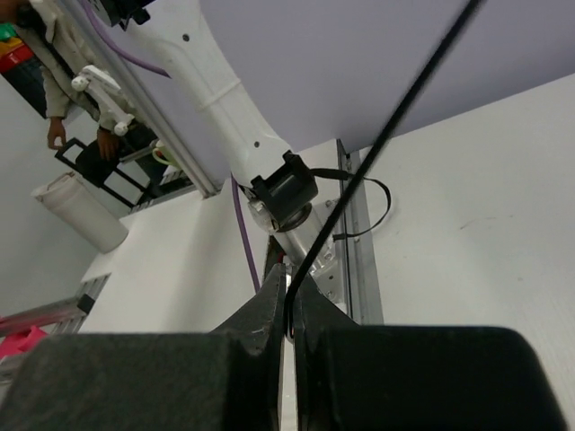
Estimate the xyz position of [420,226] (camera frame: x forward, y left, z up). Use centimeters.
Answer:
(46.8, -17.1, -1.2)

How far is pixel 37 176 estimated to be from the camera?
2.134 meters

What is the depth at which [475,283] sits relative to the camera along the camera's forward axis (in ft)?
1.238

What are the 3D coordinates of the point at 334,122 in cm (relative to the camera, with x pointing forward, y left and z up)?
(68.6, -8.3, 18.6)

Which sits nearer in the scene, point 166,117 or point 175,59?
point 175,59

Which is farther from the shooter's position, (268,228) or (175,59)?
(268,228)

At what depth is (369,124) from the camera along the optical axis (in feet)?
2.234

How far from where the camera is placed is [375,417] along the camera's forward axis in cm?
2.9

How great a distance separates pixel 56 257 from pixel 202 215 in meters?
1.814

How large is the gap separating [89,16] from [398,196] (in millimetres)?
541

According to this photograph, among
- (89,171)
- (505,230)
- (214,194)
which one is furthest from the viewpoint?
(89,171)

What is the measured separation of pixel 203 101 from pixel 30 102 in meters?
2.644

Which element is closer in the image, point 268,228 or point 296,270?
point 268,228

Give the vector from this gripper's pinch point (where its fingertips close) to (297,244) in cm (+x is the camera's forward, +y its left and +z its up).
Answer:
(31.7, -1.0, -1.2)

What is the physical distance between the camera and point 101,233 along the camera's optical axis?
78.5 centimetres

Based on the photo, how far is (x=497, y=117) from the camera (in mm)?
560

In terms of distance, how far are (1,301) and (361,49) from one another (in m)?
2.085

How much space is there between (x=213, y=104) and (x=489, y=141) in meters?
0.416

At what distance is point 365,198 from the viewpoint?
1.837 ft

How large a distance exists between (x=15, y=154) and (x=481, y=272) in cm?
251.6

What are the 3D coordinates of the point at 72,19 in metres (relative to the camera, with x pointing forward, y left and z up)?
(0.561, 0.353, 0.320)

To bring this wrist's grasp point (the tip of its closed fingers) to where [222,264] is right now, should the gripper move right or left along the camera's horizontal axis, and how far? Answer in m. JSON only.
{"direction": "left", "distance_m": 0.116}

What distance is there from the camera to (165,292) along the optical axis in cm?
61.5

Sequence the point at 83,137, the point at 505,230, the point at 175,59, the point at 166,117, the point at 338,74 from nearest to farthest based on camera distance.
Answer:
the point at 175,59 < the point at 505,230 < the point at 338,74 < the point at 166,117 < the point at 83,137

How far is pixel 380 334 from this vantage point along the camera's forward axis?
0.034 m

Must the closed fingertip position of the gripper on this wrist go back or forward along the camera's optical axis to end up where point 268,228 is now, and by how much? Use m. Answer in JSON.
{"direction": "forward", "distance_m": 0.285}

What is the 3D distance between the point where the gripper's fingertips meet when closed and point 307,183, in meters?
0.261
